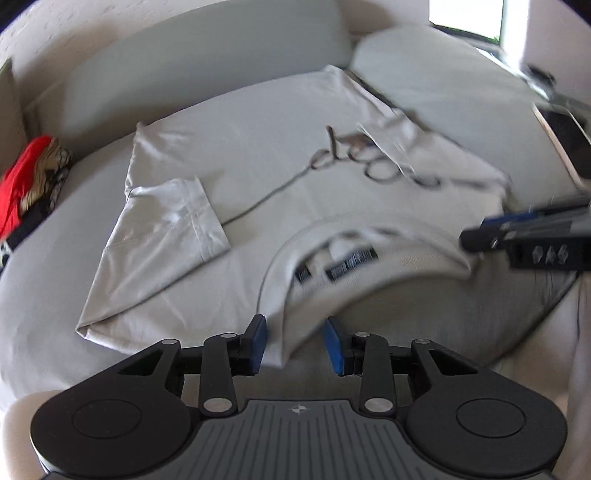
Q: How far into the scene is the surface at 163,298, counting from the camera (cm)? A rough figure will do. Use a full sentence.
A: In camera coordinates, the surface at 163,298 has a depth of 22cm.
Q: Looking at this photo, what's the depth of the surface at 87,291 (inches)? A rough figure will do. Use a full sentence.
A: In this image, the depth of the surface at 87,291 is roughly 9in.
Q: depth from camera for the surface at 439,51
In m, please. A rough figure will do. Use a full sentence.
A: Along the camera's viewing axis, the surface at 439,51 is 0.45m out.
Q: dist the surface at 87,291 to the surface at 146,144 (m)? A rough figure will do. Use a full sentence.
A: Between the surface at 87,291 and the surface at 146,144, the distance is 0.30m.
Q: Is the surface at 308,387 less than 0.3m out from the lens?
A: Yes.
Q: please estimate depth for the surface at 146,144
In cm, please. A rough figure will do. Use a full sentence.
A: The surface at 146,144 is at a depth of 40cm.
